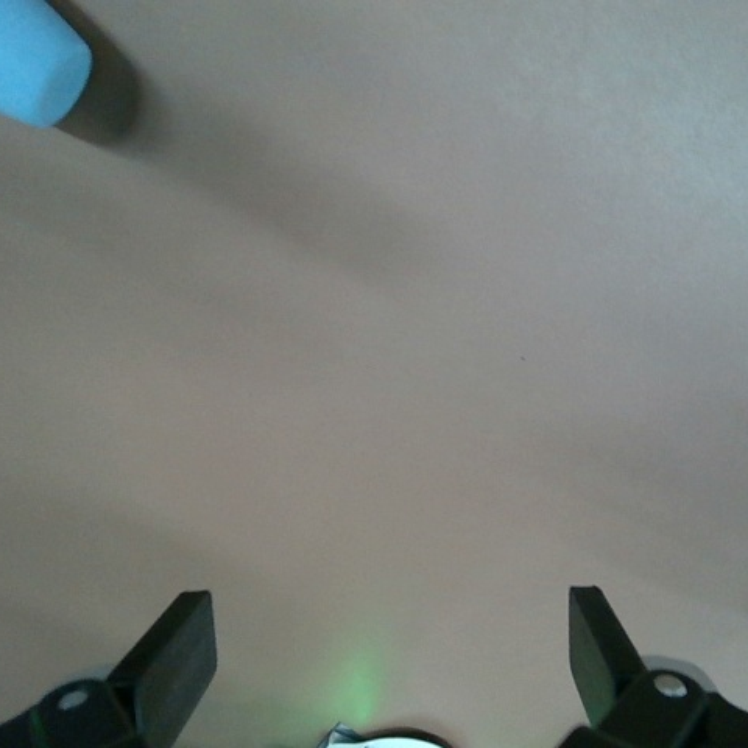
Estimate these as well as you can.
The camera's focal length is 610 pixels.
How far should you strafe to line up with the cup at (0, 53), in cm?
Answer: Left 19.5 cm
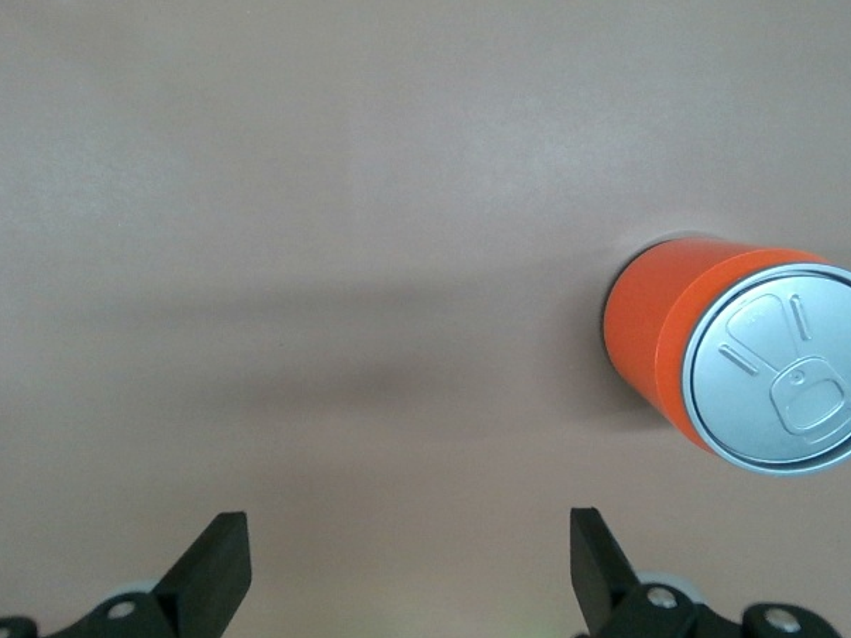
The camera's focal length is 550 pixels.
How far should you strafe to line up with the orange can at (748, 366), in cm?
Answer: Right 23.8 cm
